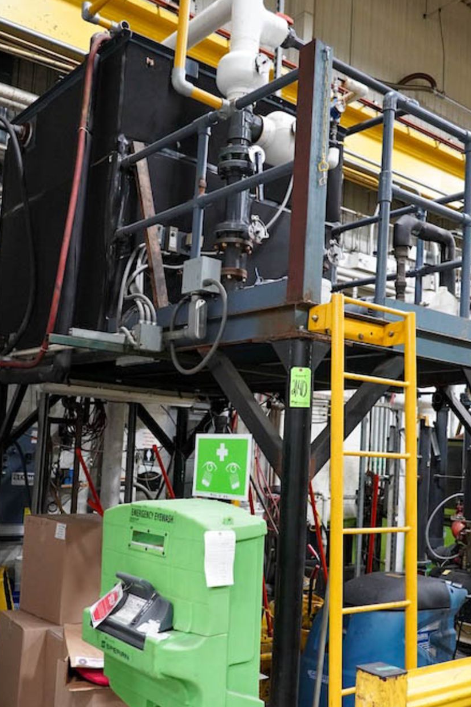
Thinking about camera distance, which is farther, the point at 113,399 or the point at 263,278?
the point at 113,399

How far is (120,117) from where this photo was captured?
4.07 meters

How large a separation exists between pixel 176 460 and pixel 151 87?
334 cm

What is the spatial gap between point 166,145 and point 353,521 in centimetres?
656

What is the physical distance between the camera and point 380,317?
10.6ft

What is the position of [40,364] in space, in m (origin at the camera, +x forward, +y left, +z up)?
(4.54, 1.27, -0.08)

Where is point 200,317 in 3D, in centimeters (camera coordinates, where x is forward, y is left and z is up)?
(333, 17, 17)

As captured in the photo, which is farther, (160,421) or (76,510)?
(160,421)

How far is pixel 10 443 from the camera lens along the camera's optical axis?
5309mm

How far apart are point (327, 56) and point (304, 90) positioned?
179 mm

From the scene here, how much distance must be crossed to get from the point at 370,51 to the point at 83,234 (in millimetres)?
7169

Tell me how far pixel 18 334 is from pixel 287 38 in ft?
7.94

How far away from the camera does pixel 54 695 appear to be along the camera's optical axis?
3.68 meters

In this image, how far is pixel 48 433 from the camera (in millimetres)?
5852

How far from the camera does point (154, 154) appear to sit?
4.11 metres

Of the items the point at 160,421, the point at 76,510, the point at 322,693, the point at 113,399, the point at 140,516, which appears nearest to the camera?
the point at 140,516

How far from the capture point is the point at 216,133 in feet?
14.9

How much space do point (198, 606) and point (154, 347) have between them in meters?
1.46

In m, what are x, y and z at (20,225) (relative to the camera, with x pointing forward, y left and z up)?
(5.02, 1.52, 0.90)

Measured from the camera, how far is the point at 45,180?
4658mm

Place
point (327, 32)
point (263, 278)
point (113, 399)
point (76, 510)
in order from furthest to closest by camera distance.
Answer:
point (327, 32), point (76, 510), point (113, 399), point (263, 278)

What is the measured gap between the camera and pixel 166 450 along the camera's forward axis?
6.49 metres

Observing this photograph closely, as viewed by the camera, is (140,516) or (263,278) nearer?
(140,516)
